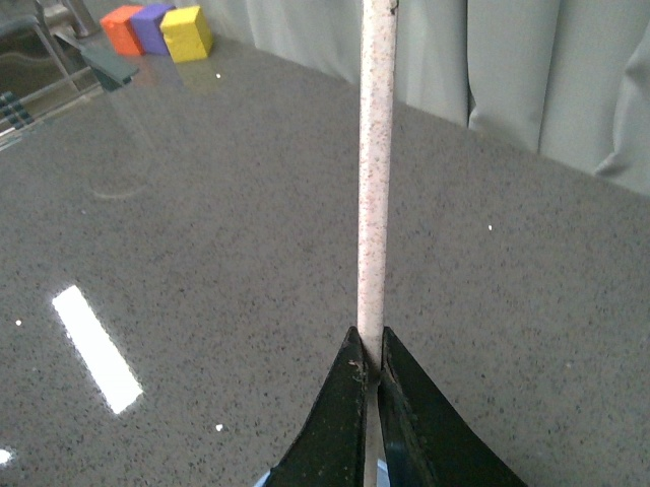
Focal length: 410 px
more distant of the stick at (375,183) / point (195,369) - Point (195,369)
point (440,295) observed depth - 325 mm
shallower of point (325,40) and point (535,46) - Point (535,46)
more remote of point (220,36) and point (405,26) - Point (220,36)
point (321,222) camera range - 396 mm
